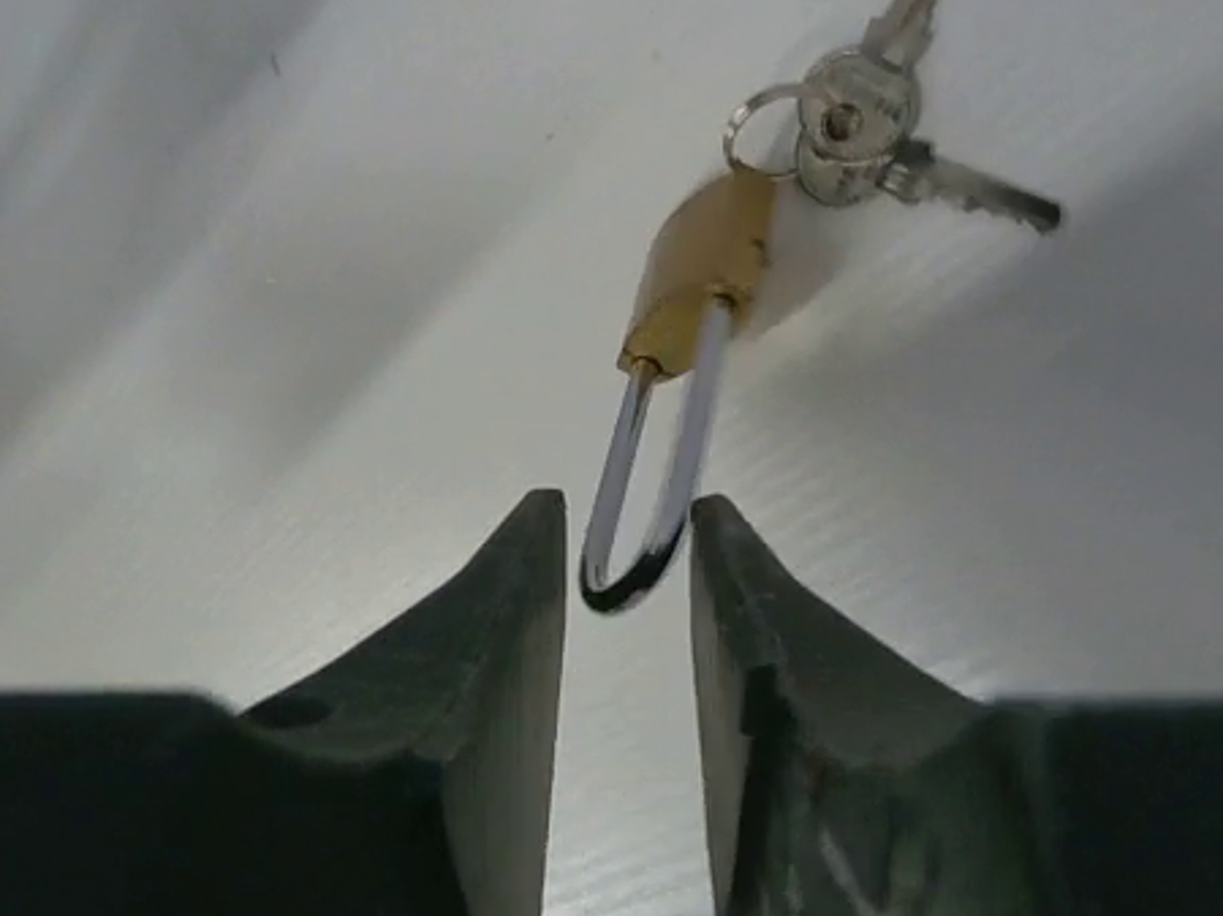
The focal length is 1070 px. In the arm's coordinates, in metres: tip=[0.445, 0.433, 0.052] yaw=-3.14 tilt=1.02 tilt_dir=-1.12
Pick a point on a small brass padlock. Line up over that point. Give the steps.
Small brass padlock: at (699, 270)
Where the gripper would land: (772, 489)
Error right in the image ≈ -0.001 m
Error up in the image ≈ 0.036 m
Image right, in the arm's axes = (cos(yaw), sin(yaw)) = (cos(-3.14), sin(-3.14)) = (-1.000, -0.002)
Image up, in the arm's axes = (-sin(yaw), cos(yaw)) = (0.002, -1.000)
Move = error right · image right + error up · image up = -0.001 · (-1.000, -0.002) + 0.036 · (0.002, -1.000) = (0.001, -0.036) m
New position = tip + move = (0.445, 0.433) + (0.001, -0.036) = (0.446, 0.397) m
Distance to move = √(0.001² + (-0.036)²) = 0.036 m
Lined up already (within 0.02 m)? 0.036 ≥ 0.02, so no
